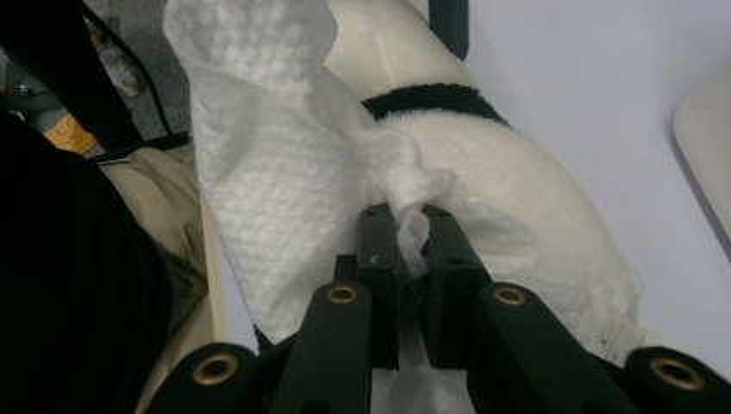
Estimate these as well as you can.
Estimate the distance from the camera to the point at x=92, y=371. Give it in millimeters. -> 279mm
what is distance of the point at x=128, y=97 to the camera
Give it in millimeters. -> 1139mm
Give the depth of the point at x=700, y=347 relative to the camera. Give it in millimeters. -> 208mm
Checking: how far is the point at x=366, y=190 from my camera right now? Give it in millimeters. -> 126mm
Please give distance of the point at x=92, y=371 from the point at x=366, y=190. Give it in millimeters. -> 287mm
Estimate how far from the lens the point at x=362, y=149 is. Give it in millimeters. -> 132mm
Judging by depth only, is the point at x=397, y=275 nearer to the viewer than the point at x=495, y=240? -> yes
